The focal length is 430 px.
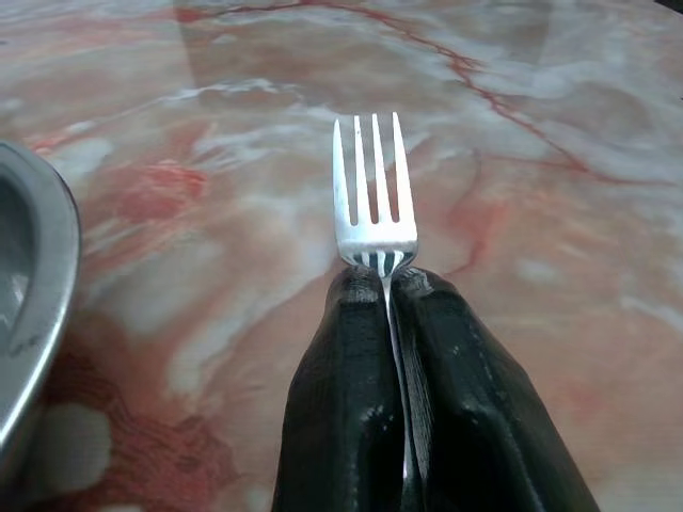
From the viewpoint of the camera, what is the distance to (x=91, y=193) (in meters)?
0.18

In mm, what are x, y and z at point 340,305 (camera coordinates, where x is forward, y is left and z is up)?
(78, 0, -10)

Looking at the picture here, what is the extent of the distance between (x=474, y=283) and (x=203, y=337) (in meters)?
0.08

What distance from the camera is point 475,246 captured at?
14.6 centimetres

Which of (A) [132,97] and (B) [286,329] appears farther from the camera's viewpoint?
(A) [132,97]

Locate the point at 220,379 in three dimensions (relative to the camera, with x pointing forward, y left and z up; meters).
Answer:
(0.113, 0.031, -0.034)

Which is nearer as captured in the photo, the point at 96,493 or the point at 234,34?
the point at 96,493

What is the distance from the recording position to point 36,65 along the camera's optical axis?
29.6cm

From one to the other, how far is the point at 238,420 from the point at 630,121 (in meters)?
0.23

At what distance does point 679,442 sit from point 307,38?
31.4cm

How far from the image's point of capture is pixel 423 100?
233 mm

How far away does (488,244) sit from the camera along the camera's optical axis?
0.15 metres

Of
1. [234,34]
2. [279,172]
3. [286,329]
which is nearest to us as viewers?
[286,329]

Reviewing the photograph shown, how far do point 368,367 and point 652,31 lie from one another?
37.5 cm

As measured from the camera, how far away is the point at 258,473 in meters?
0.10

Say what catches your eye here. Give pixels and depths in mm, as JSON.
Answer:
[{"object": "silver fork", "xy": [376, 233], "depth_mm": 133}]

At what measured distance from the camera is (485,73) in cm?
26.0

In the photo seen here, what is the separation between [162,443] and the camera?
10.1 cm
